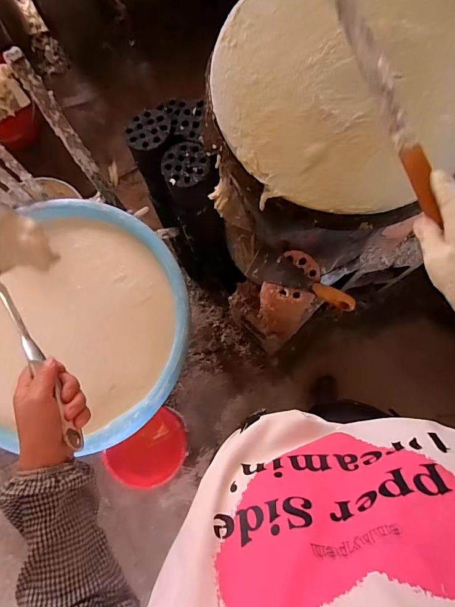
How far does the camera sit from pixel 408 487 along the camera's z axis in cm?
25.6

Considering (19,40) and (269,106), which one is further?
(19,40)

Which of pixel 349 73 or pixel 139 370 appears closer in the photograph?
pixel 349 73

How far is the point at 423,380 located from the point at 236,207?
1020mm

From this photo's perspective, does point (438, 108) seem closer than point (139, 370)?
Yes

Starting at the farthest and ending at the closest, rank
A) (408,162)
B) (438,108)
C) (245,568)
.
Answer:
(438,108)
(408,162)
(245,568)

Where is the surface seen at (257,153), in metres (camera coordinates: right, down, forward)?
(0.042, -0.206, 0.556)

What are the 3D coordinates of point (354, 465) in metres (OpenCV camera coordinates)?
(0.112, 0.144, 0.315)

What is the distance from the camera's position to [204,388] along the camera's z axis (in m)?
1.382

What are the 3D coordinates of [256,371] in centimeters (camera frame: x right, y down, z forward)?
(10.8, 26.2, 138.3)

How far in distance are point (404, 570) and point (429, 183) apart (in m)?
0.390

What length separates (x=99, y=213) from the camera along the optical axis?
0.820 metres

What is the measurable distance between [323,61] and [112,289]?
0.538 m

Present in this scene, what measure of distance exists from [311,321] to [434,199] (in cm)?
101.0

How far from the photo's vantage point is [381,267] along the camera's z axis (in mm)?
1062

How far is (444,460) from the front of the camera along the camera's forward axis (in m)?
0.277

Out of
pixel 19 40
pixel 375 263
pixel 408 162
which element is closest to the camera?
pixel 408 162

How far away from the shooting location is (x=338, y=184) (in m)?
0.544

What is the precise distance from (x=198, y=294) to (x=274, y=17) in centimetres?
94.9

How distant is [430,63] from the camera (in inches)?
22.75

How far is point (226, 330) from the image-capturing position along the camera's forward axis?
1.399 m

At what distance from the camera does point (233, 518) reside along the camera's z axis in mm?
283

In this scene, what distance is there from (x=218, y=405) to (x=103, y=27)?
164.9 centimetres
